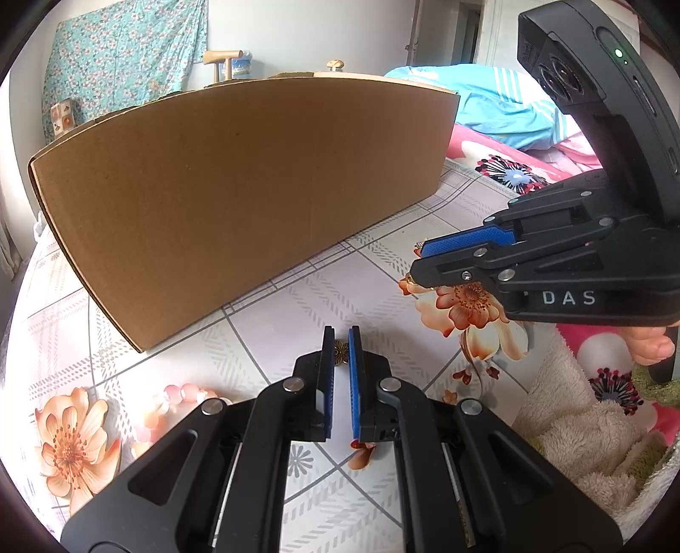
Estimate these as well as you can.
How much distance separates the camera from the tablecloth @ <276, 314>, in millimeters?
139 millimetres.
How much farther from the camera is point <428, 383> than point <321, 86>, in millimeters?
20 millimetres.
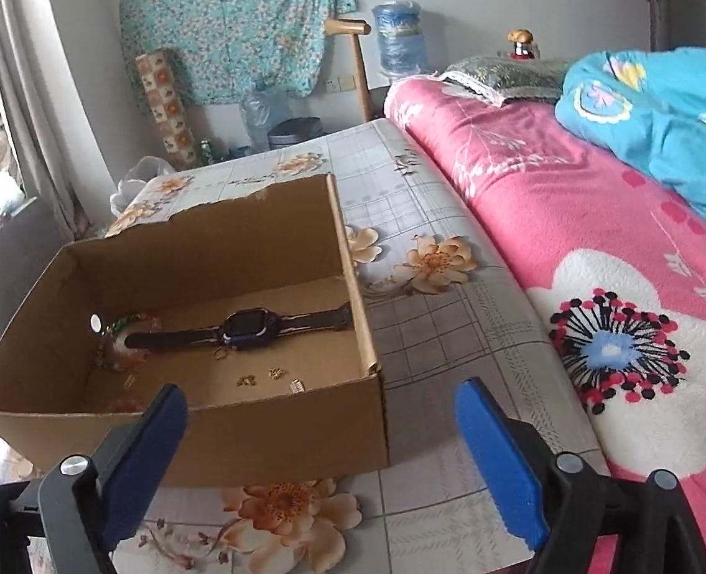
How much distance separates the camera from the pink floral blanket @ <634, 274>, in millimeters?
280 millimetres.
